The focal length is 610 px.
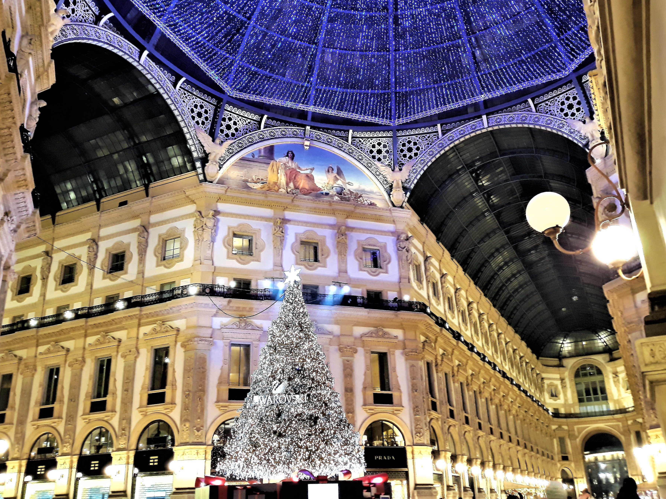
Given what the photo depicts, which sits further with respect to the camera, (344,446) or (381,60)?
(381,60)

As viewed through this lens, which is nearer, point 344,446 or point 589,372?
point 344,446

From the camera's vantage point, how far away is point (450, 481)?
1240 inches

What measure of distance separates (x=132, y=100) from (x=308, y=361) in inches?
686

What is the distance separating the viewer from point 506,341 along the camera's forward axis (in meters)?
57.0

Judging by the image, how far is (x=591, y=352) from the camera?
72740 millimetres

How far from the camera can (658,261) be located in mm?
6916

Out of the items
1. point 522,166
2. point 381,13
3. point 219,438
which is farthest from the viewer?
point 522,166

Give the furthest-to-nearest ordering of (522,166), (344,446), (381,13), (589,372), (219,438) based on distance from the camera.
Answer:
(589,372) → (522,166) → (381,13) → (219,438) → (344,446)

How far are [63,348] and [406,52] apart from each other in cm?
2410

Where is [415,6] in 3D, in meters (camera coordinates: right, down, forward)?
(4.36, -12.94, 32.37)

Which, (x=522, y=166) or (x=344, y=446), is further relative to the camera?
(x=522, y=166)

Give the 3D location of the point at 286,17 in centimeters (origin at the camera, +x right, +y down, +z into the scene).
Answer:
(-246, -1223, 3191)

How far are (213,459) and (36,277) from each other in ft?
52.9

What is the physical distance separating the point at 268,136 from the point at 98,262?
11.5m

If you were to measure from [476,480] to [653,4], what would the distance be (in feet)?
120

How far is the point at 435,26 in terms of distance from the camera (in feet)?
107

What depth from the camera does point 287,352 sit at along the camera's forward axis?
22.4 meters

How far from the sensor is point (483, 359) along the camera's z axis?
145 feet

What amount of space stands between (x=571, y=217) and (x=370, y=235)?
822 inches

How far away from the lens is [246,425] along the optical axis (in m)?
21.9

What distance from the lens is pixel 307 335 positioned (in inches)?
899

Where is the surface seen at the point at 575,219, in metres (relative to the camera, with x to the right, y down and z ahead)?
(17.75, -2.21, 44.68)
